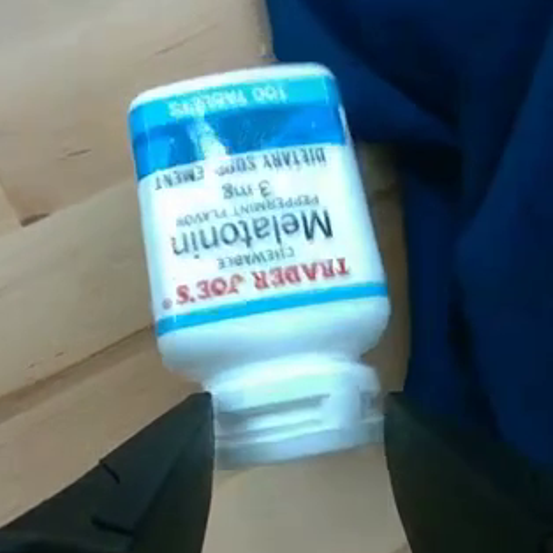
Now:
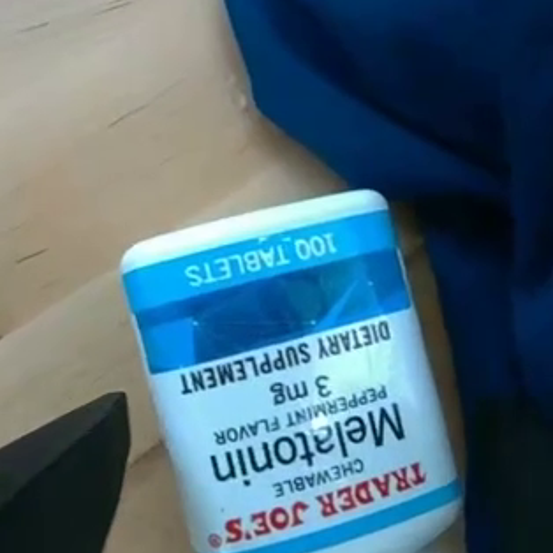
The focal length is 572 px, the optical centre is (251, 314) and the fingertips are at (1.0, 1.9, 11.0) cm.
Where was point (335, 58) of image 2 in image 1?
[340, 17]
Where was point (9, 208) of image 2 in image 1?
[66, 111]
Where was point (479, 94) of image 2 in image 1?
[443, 56]
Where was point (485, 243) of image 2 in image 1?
[442, 187]
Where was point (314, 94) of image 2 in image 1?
[320, 45]
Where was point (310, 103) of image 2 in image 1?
[316, 52]
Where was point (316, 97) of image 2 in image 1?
[321, 48]
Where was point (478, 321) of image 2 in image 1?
[430, 250]
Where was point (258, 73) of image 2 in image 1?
[278, 24]
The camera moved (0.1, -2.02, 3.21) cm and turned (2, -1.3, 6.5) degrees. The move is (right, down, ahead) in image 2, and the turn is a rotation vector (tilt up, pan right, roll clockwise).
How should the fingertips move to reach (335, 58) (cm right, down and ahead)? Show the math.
Same point in image 1: (340, 17)
Lens distortion: small, but there's too little parallax to triangulate reliably
Depth: about 11.8 cm
Right of the camera = (x - centre x) * depth / focal length = (335 - 251) * 11.8 / 572 = 1.7 cm
Down from the camera = (y - centre y) * depth / focal length = (58 - 314) * 11.8 / 572 = -5.3 cm
From the fingertips = (right, down, depth) - fingertips = (1.7, -5.3, 11.8) - (1.0, 1.9, 11.0) = (0.7, -7.2, 0.8) cm
If I closed now, would that point be between the fingertips? no
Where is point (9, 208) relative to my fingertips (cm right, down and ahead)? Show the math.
Same point in image 1: (66, 111)
Lens distortion: small
Without the rotation = (66, 111) rotated by (-2, 1.3, -6.5) degrees = (62, 156)
Disparity in x = 62 - 9 = 53 px
Pixels from centre = 62 - 251 = -189 px
Depth = (focal length * move right - pixels from centre * move ahead) / disparity = (572 * 0.1 - (-189) * 3.21) / 53 = (57.2 - (-606.69)) / 53 = 663.89 / 53 = 12.5 cm
Right of the camera = (x - centre x) * depth / focal length = (9 - 251) * 12.5 / 572 = -5.3 cm
Down from the camera = (y - centre y) * depth / focal length = (208 - 314) * 12.5 / 572 = -2.3 cm
From the fingertips = (right, down, depth) - fingertips = (-5.3, -2.3, 12.5) - (1.0, 1.9, 11.0) = (-6.3, -4.2, 1.5) cm
If I closed now, would that point be between the fingertips? no
